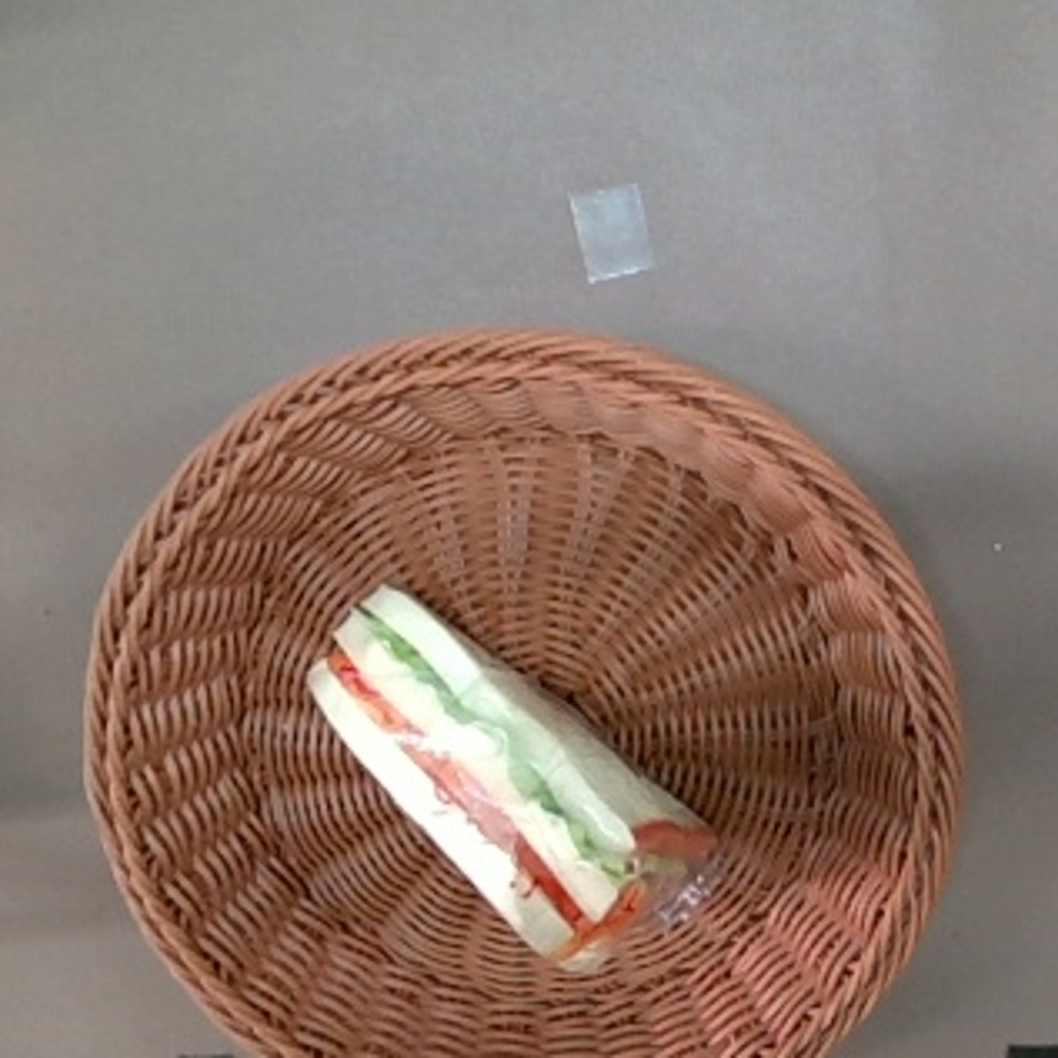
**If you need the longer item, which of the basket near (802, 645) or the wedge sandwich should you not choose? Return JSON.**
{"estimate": "the wedge sandwich"}

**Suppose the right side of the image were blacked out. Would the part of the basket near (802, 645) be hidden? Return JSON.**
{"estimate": "yes"}

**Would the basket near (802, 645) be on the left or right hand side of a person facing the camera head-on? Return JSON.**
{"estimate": "left"}

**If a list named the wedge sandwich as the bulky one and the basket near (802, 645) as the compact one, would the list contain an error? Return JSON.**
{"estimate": "yes"}

